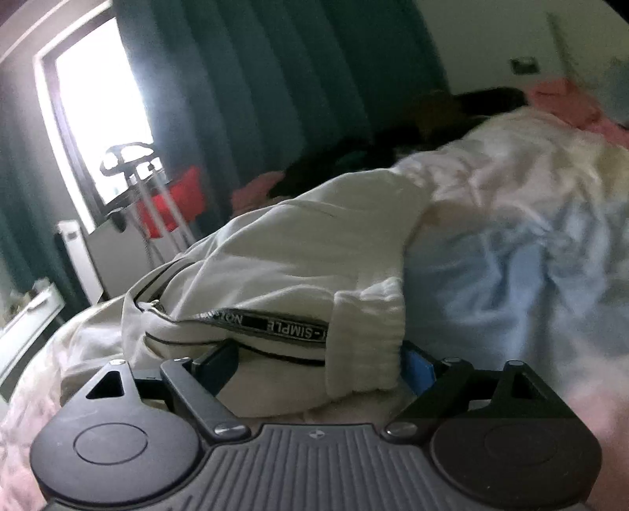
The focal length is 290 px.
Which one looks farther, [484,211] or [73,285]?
[73,285]

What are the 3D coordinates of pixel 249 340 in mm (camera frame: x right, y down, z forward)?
(-33, 35, 142)

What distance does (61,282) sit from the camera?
4.325 feet

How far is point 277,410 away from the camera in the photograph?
0.483 feet

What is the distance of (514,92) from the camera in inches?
38.86

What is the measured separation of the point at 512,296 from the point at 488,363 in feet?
0.216

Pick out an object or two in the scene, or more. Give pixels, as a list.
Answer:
- bright window (98, 102)
- cream jacket (275, 252)

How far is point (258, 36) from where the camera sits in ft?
3.655

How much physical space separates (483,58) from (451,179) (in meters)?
1.298

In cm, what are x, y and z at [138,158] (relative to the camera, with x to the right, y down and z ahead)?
(-74.0, -47.1, 102.4)

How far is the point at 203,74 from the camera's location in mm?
1138

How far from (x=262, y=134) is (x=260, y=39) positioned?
0.523 m

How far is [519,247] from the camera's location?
227mm

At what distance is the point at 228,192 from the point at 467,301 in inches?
52.98

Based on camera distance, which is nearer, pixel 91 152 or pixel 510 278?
pixel 510 278

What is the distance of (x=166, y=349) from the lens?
0.148m

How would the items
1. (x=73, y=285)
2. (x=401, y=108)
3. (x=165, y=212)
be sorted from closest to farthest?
(x=73, y=285)
(x=165, y=212)
(x=401, y=108)

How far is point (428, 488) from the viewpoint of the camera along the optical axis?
42 millimetres
